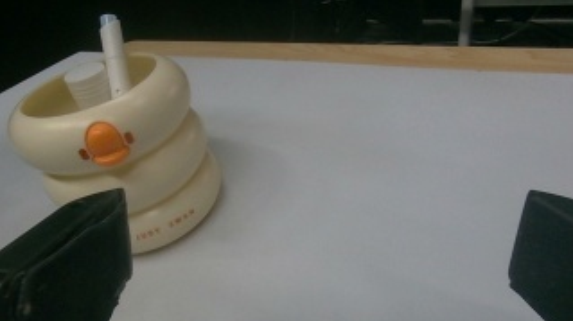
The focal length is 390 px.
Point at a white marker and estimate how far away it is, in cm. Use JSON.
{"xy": [112, 40], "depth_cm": 22.4}
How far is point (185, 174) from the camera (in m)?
0.229
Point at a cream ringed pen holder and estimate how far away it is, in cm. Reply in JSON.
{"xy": [128, 142], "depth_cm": 19.5}
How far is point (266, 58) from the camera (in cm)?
51.8
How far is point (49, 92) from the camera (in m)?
0.237
